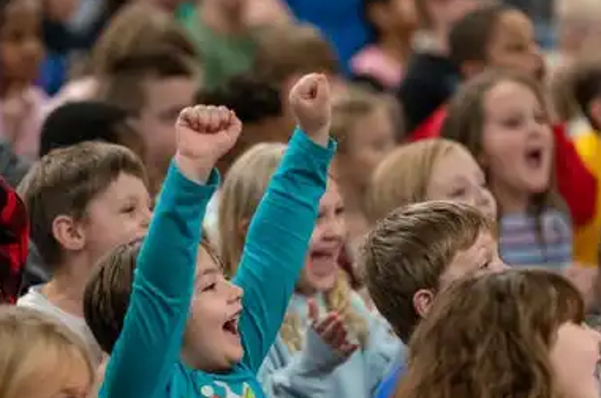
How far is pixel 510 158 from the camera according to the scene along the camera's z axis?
1376 cm

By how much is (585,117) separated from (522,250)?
2782 millimetres

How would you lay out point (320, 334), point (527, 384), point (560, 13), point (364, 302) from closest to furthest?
point (527, 384) → point (320, 334) → point (364, 302) → point (560, 13)

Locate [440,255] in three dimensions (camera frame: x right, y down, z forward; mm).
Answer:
(291, 117, 9058)

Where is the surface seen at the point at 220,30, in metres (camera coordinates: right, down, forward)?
(-0.35, -0.73, 18.93)

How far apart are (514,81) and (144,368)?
18.5ft

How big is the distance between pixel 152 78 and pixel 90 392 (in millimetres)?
6738

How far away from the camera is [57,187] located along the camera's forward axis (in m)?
10.2

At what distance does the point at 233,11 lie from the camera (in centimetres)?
1906

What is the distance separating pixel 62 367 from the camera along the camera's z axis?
25.2ft

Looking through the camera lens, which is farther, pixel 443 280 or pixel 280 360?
pixel 280 360

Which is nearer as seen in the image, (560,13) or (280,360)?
(280,360)

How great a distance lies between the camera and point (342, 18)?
72.6ft

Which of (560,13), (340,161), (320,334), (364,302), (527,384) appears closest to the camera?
(527,384)

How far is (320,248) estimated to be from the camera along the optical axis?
10979 mm

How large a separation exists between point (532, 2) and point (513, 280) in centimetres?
1492

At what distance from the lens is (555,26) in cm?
2193

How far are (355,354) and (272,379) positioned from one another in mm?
380

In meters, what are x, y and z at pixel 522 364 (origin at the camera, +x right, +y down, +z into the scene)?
(0.40, 0.29, 7.74)

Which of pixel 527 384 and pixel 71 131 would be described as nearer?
pixel 527 384

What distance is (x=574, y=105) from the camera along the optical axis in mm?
17224

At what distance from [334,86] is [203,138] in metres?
8.11

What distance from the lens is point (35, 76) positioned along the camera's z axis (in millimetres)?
16746
